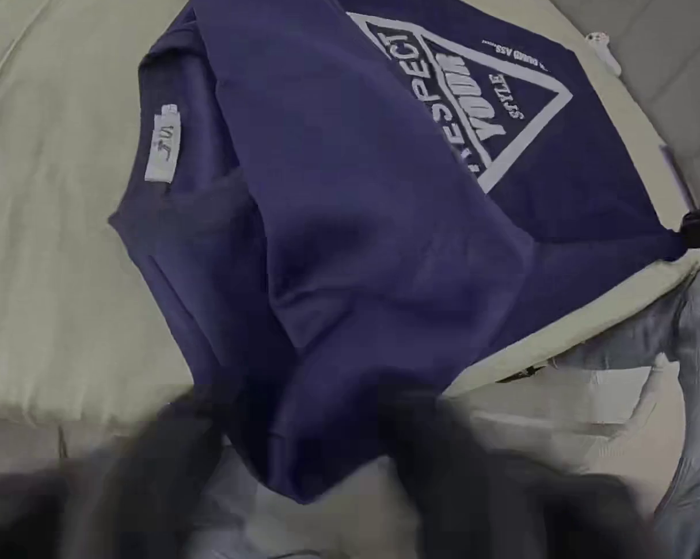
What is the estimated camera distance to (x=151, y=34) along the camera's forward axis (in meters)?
0.197

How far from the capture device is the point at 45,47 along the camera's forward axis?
16.2cm

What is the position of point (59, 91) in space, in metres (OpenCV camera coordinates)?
(-0.230, -0.146, 0.159)

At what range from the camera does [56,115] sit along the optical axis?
0.504ft

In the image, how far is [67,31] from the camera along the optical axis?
174mm

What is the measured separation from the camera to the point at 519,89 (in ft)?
0.926

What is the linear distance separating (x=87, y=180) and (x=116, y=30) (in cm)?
18.1

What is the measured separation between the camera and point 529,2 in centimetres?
50.1

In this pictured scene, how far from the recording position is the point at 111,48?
0.182 meters

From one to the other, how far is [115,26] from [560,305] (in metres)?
0.461

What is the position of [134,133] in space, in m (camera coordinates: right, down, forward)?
(-0.142, -0.095, 0.170)

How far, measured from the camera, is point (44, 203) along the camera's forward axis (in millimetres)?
141

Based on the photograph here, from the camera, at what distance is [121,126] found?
0.168 meters

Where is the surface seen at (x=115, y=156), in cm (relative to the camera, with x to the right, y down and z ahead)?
(-15.0, -7.7, 16.2)
